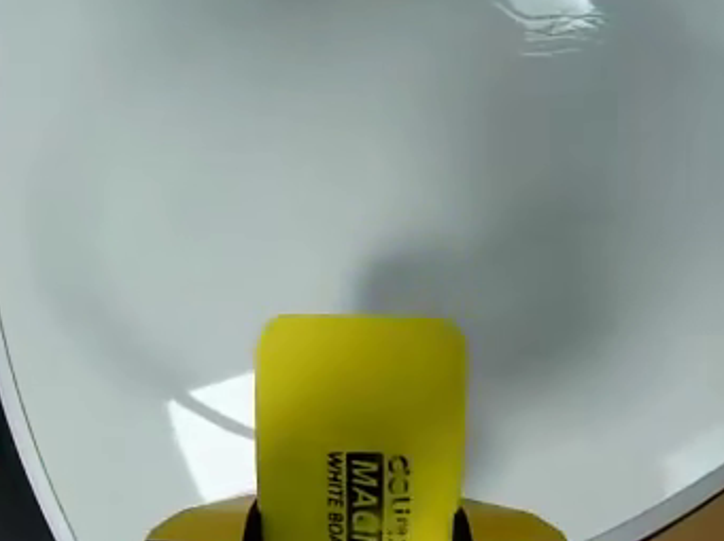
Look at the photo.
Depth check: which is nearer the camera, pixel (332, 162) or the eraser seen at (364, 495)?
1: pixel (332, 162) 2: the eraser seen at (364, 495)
2: the eraser seen at (364, 495)
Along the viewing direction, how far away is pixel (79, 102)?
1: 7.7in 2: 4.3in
1: 7.7in
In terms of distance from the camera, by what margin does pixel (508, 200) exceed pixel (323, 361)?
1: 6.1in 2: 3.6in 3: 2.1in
2: 3.6in
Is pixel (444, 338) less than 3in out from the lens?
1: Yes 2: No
2: No
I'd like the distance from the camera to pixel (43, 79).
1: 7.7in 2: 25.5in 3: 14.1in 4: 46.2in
1: 7.7in
